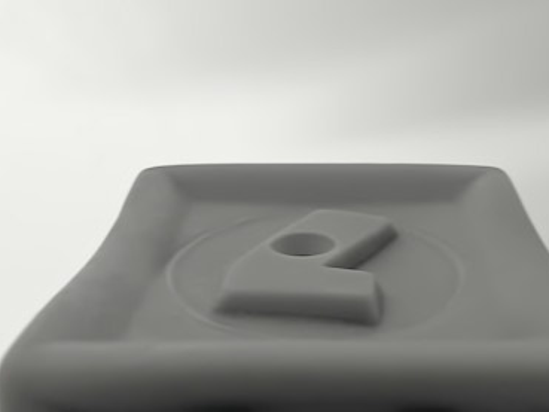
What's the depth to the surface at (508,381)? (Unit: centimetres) 6.9 centimetres
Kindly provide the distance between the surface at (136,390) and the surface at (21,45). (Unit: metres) 0.220 metres
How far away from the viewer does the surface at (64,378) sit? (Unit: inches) 2.7 inches
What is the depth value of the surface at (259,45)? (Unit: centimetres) 25.6 centimetres
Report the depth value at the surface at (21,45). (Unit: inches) 10.4 inches
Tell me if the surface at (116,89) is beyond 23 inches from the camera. no
